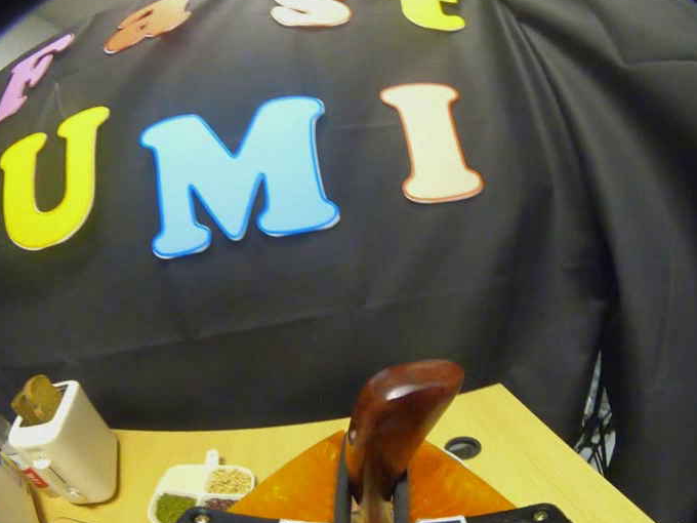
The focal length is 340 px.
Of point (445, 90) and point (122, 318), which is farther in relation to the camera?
point (445, 90)

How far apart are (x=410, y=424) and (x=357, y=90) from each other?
661mm

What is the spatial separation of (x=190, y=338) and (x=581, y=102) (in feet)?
3.29

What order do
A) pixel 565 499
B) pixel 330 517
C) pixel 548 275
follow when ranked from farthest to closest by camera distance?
pixel 548 275
pixel 565 499
pixel 330 517

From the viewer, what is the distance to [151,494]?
300 mm

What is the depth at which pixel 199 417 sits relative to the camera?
547 mm

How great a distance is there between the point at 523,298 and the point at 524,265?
0.259 ft

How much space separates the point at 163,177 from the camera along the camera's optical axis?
521mm

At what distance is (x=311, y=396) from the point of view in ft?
1.90

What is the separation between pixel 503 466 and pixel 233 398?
19.37 inches

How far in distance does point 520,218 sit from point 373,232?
0.30m

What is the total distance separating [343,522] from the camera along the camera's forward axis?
64mm

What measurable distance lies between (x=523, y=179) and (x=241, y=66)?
2.093 ft

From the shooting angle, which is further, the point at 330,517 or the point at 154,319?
the point at 154,319

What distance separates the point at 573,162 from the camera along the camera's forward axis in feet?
1.88

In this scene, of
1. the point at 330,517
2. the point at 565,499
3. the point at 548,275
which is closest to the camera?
the point at 330,517

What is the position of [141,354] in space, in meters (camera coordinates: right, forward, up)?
(-0.404, 0.524, -0.189)

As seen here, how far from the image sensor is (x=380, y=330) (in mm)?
588

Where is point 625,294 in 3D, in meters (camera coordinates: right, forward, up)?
(0.538, 0.474, -0.056)

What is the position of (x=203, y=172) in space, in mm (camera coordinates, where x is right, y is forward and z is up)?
(-259, 534, 185)

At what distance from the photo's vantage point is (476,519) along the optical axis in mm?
55

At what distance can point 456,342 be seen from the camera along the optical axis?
0.60 metres

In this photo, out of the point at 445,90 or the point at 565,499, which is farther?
the point at 445,90
